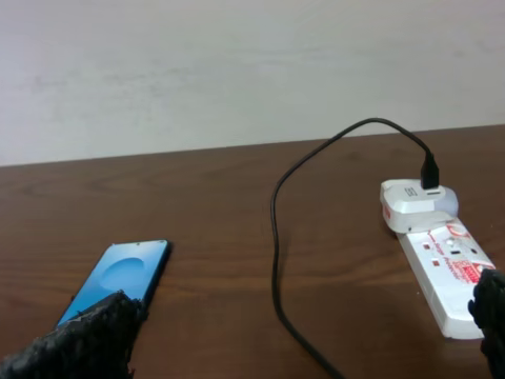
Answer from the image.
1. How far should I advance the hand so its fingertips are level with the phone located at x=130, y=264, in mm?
213 mm
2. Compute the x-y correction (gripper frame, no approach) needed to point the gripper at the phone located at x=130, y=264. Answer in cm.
left 16.6 cm, down 14.7 cm
